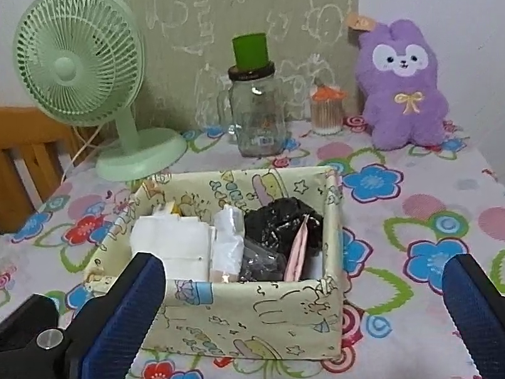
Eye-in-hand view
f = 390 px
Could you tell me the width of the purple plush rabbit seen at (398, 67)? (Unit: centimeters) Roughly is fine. It's about 12 cm across.
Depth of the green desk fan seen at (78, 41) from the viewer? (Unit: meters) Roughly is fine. It's about 0.44 m away.
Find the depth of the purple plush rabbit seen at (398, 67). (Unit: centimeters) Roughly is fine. Roughly 58 cm from the viewpoint.
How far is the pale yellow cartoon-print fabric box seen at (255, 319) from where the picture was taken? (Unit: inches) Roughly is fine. The depth is 10 in.
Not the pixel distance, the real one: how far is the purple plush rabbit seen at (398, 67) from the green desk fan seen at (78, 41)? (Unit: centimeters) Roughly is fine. Close to 47 cm.
